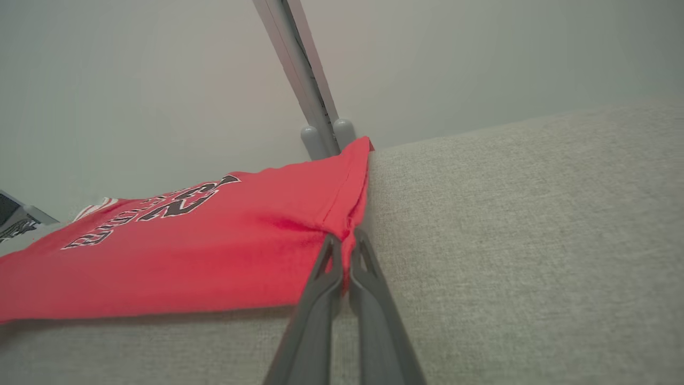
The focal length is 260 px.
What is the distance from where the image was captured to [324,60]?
1.427ft

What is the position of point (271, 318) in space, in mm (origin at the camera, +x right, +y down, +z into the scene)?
(-37, 57, 142)

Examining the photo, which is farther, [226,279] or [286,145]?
[286,145]

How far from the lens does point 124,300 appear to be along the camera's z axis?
14.4 centimetres

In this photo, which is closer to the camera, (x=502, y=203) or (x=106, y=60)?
(x=502, y=203)

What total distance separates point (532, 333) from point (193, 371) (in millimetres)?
162

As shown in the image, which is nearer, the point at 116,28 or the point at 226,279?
the point at 226,279

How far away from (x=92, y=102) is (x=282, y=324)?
26.71 inches

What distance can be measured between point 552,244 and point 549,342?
1.95 inches

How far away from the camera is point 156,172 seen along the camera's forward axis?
0.654 m

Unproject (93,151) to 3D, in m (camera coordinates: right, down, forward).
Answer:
(-0.595, -0.150, 0.615)

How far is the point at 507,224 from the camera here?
0.466 ft

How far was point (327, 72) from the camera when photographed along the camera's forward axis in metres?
0.450

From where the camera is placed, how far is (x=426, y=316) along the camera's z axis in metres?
0.120

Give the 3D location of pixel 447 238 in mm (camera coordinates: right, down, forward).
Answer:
(59, 14, 146)

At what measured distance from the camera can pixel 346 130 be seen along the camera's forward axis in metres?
0.510

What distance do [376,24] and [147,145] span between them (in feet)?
1.802

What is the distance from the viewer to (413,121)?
0.500 metres

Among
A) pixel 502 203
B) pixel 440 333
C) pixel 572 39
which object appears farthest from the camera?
pixel 572 39

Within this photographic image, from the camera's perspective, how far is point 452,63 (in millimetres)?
421

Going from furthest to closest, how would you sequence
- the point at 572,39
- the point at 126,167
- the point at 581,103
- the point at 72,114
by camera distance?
the point at 126,167
the point at 72,114
the point at 581,103
the point at 572,39

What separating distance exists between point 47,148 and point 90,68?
31.2cm

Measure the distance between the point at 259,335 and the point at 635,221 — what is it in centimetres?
19.9
